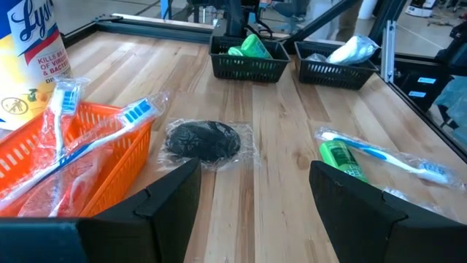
Question: Can you tell if your hand is to the left of the green bottle at (x=336, y=154)? (yes/no)
Answer: Yes

Question: Horizontal position check: is the green bottle at (x=336, y=154) right or left of the orange tray at (x=122, y=167) in the image?
Answer: Right

Question: Moving 3 inches along the pointing direction, do the gripper's fingertips overshoot the orange tray at (x=122, y=167)? (yes/no)
Answer: No

Question: Does forward motion of 9 inches put the gripper's fingertips on the near side of the point level with the green bottle at (x=336, y=154)? (yes/no)
Answer: No

